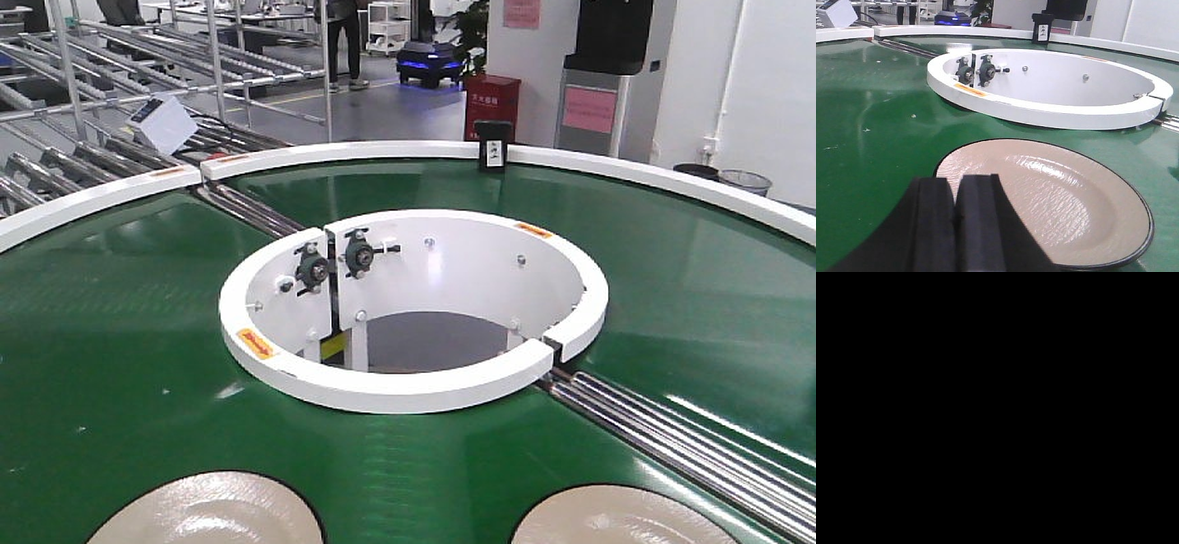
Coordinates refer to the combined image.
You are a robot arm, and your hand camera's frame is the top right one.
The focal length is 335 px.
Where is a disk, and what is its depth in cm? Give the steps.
Position in the image: (1050, 200)
Edge pixels: (973, 142), (1140, 255)
Span in the image = sqrt((1140 - 973)^2 + (255 - 142)^2) = 202 px
Actual span ≈ 21.6 cm
Distance = focal length * actual span / span in the image = 335 * 21.6 / 202 = 35.8 cm
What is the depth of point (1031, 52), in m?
1.134
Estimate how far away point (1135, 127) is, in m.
0.650
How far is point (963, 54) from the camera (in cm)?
99.9
